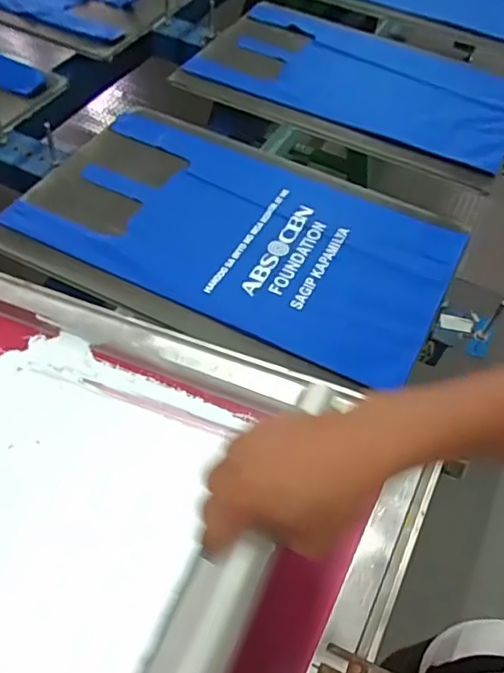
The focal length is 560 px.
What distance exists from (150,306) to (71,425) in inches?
8.46

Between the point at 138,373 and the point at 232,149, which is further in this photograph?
the point at 232,149

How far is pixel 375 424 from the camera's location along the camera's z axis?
0.327 m

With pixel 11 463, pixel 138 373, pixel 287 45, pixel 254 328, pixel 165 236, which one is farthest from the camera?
pixel 287 45

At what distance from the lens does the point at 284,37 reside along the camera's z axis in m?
1.161

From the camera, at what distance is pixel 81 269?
0.744 metres

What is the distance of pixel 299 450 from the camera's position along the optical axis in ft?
1.054

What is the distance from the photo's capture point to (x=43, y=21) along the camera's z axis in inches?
43.12

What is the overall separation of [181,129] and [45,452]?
625 mm

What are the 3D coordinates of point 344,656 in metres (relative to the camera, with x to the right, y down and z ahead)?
(0.064, 0.220, 0.363)

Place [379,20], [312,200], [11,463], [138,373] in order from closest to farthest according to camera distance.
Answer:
[11,463] → [138,373] → [312,200] → [379,20]

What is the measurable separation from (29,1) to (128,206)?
0.576 m

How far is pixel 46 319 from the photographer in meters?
0.622

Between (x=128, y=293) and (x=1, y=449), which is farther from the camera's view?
(x=128, y=293)

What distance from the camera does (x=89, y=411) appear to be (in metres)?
0.557

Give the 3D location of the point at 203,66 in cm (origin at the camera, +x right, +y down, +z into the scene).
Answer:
(-8.7, -47.4, 106.8)

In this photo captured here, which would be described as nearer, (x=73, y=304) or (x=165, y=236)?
(x=73, y=304)

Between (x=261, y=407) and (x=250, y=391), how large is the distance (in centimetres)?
1.9

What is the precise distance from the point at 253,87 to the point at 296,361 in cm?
60.4

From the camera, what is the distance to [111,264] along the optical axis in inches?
29.51

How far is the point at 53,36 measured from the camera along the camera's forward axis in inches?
42.94

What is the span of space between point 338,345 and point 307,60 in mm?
658

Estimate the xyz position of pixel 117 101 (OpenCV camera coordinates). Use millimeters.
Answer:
(-538, -919, 2345)
